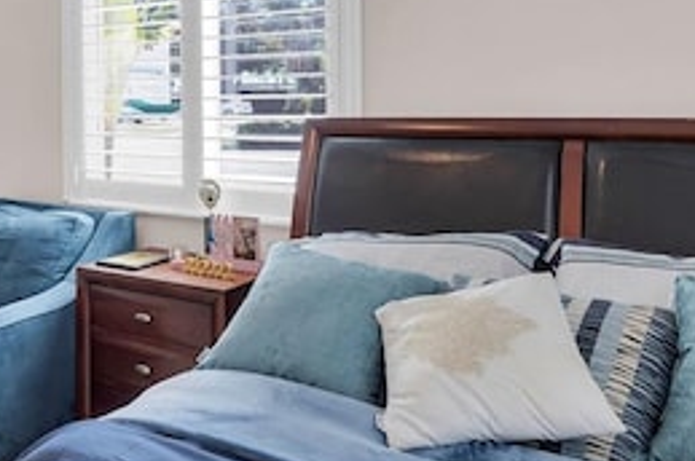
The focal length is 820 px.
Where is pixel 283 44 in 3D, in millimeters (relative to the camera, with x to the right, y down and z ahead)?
(-229, -660, 2846)

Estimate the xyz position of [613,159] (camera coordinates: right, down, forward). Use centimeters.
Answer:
(67, -20, 234)

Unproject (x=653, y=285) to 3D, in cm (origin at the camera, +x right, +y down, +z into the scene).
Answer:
(63, 10, 198)

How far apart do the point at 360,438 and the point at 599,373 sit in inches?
19.5

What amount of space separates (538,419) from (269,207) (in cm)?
148

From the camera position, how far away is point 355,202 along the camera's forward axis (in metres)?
2.59

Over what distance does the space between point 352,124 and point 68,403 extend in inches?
55.9

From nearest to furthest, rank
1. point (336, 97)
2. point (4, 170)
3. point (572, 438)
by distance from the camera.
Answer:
point (572, 438) → point (336, 97) → point (4, 170)

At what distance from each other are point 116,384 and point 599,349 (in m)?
1.62

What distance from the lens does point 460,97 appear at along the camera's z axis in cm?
261

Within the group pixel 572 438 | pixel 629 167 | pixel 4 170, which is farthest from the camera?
pixel 4 170

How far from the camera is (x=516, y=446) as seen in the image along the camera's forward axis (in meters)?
1.71

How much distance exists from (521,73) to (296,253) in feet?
2.95

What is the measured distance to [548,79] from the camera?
2498mm

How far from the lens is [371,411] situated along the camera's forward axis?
1810 millimetres

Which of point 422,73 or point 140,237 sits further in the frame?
point 140,237

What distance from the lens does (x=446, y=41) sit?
2610 mm

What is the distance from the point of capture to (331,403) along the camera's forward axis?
1.81 m

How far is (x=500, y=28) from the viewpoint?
99.9 inches

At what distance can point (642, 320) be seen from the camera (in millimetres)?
1876

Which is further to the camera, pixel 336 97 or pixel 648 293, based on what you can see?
pixel 336 97

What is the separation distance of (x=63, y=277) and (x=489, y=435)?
1883mm

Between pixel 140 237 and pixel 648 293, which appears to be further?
pixel 140 237
